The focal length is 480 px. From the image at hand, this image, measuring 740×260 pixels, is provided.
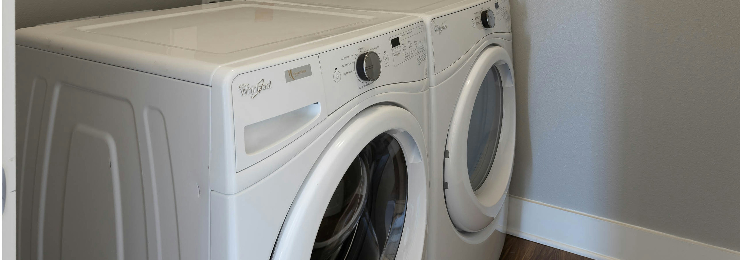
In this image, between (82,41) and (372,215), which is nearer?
(82,41)

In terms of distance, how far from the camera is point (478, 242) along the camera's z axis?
48.8 inches

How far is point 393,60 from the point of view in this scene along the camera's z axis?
2.33ft

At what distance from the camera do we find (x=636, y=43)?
1351 millimetres

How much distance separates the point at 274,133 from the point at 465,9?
0.63m

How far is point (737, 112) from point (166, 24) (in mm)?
1418

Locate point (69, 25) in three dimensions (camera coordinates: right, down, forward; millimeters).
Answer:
(-431, -150, 690)

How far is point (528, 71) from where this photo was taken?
4.98 feet

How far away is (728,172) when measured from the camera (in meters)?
1.36

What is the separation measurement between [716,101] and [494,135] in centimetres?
60

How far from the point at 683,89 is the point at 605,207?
442mm

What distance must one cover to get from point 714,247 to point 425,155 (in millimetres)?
1161

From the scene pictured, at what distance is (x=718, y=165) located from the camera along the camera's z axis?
4.48ft

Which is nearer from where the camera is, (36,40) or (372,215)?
(36,40)

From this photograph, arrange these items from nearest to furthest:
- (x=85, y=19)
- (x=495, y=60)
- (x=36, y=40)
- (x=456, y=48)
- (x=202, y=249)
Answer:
(x=202, y=249) < (x=36, y=40) < (x=85, y=19) < (x=456, y=48) < (x=495, y=60)

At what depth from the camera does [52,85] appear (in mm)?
630

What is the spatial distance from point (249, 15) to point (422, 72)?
0.33 m

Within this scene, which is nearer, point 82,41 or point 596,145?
point 82,41

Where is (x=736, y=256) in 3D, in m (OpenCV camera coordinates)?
(1.08, 0.37, 1.42)

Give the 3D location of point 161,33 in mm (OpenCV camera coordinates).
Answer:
(-280, -130, 648)

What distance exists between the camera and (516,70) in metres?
1.53

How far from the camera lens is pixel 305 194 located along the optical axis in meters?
0.55

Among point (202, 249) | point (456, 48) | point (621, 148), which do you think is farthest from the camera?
point (621, 148)
